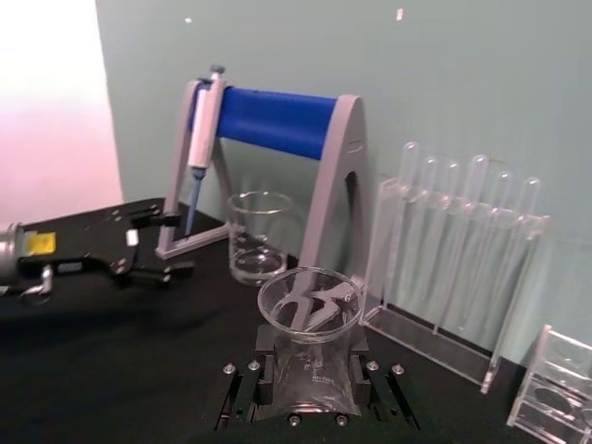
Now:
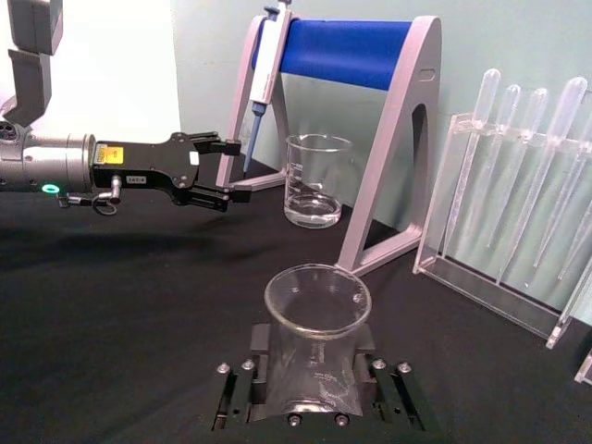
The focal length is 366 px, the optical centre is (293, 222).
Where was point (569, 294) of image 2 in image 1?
[497, 334]
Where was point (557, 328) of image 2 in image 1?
[489, 373]
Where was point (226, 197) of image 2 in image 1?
[167, 277]
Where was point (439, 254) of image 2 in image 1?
[382, 304]
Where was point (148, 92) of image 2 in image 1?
[82, 144]
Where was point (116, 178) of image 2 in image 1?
[46, 268]
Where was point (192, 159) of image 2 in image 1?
[130, 239]
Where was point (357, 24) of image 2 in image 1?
[288, 97]
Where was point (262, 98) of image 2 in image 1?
[201, 163]
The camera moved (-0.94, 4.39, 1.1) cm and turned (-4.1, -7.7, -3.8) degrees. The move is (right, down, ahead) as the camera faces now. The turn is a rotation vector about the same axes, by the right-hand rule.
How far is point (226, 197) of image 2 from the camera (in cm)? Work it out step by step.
In image 1: (167, 277)
Lens distortion: small
Corrected for the turn = (167, 277) rotated by (4.1, 7.7, 3.8) degrees = (218, 242)
Shift in y = 242 − 197 = 45 px
Pixels from centre = 242 − 222 = 20 px
Depth = (focal length × move down − pixels from centre × move ahead) ÷ shift = (366 × 4.39 − 20 × 1.1) ÷ 45 = (1606.74 − 22) ÷ 45 = 1584.74 ÷ 45 = 35.2 cm
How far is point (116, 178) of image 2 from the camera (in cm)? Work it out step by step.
In image 1: (46, 268)
Lens distortion: small
Corrected for the turn = (46, 268) rotated by (4.1, 7.7, 3.8) degrees = (112, 226)
Shift in y = 226 − 178 = 48 px
Pixels from centre = 226 − 222 = 4 px
Depth = (focal length × move down − pixels from centre × move ahead) ÷ shift = (366 × 4.39 − 4 × 1.1) ÷ 48 = (1606.74 − 4.4) ÷ 48 = 1602.34 ÷ 48 = 33.4 cm
